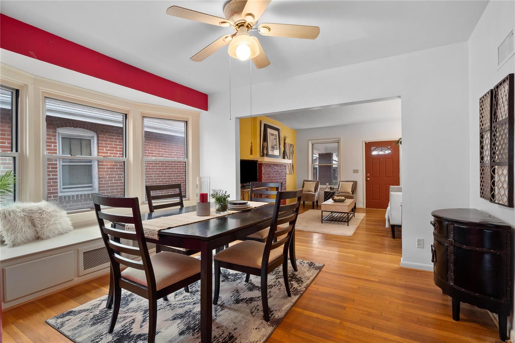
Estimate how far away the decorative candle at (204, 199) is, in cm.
233.7
